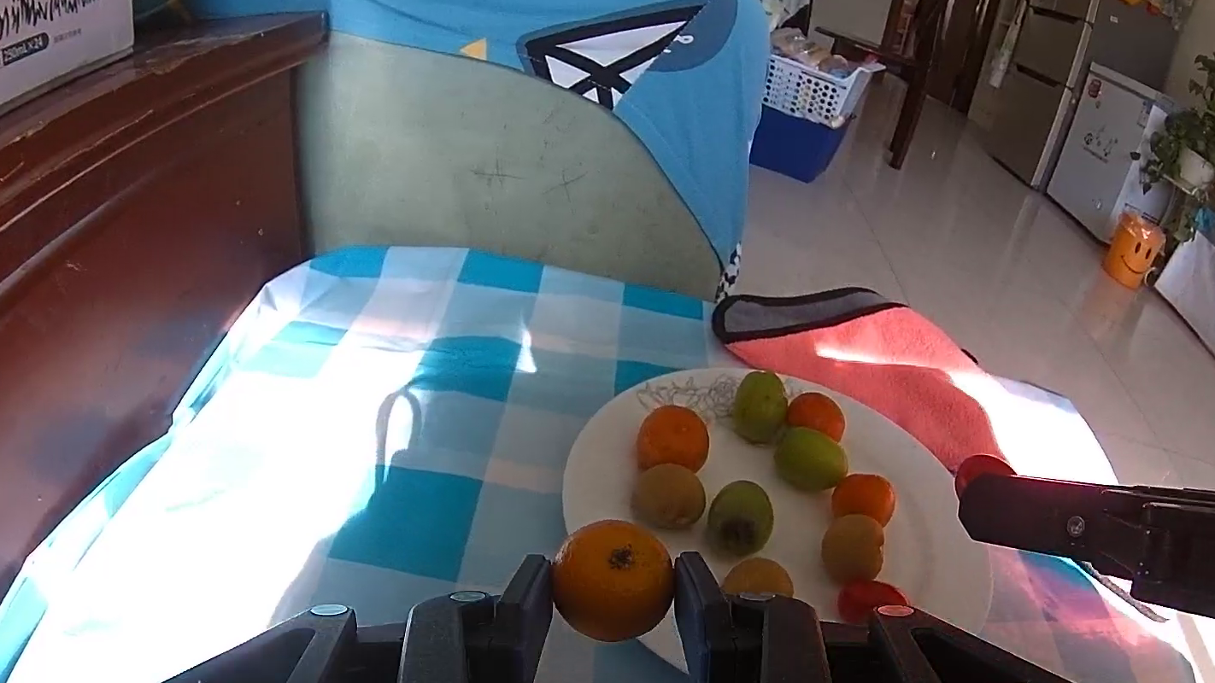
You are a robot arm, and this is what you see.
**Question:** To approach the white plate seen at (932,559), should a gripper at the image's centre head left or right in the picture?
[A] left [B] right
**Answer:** [B]

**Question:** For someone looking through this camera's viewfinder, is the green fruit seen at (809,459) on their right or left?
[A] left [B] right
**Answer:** [B]

